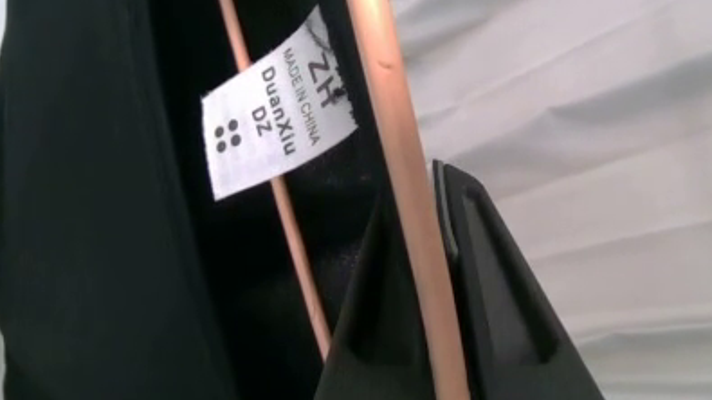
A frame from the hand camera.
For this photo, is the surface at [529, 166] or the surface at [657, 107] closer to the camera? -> surface at [657, 107]
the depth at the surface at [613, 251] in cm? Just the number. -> 114.5
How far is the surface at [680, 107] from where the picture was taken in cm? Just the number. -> 100.8
